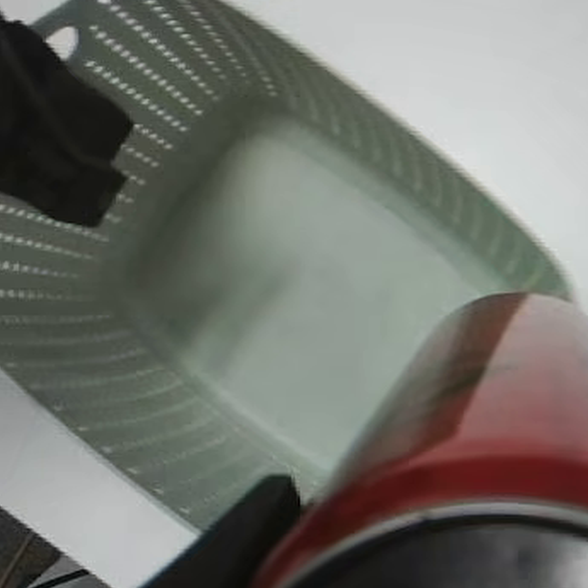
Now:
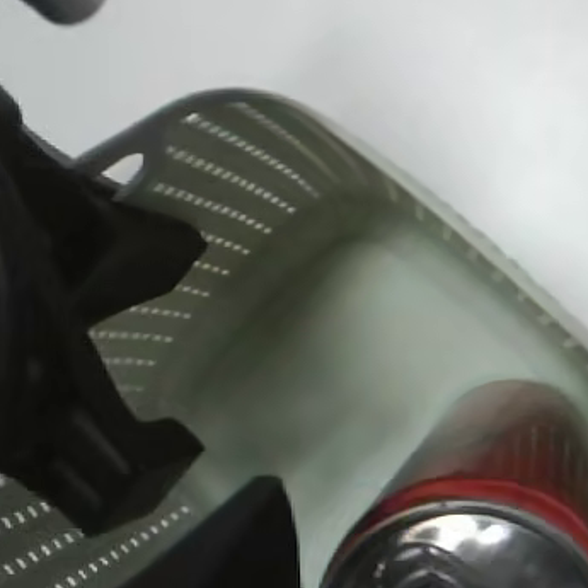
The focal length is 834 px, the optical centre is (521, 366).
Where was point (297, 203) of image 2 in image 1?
[200, 105]
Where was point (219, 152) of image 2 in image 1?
[134, 37]
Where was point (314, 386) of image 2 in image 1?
[223, 269]
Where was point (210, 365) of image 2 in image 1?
[138, 259]
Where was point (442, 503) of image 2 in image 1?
moved
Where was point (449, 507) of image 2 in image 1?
moved
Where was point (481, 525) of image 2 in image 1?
moved
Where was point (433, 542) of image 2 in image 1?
moved
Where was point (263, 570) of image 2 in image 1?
on the gripper
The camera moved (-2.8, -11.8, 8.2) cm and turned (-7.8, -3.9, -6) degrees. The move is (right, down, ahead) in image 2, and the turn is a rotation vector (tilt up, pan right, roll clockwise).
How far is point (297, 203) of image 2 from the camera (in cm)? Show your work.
Same point in image 1: (200, 105)
Lens distortion: small
Without the rotation = (200, 105) rotated by (7.8, 3.9, 6) degrees = (283, -49)
Parallax in y = -49 - 203 = -252 px
Pixels from centre = -49 - 366 = -415 px
Depth = (focal length · move down - pixels from centre · move ahead) / parallax = (834 · (-11.8) - (-415) · 8.2) / (-252) = (-9841.2 - (-3403)) / (-252) = -6438.2 / (-252) = 25.5 cm
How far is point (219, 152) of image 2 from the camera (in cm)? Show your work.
Same point in image 1: (134, 37)
Lens distortion: small
Without the rotation = (134, 37) rotated by (7.8, 3.9, 6) degrees = (221, -129)
Parallax in y = -129 - 152 = -281 px
Pixels from centre = -129 - 366 = -495 px
Depth = (focal length · move down - pixels from centre · move ahead) / parallax = (834 · (-11.8) - (-495) · 8.2) / (-281) = (-9841.2 - (-4059)) / (-281) = -5782.2 / (-281) = 20.6 cm
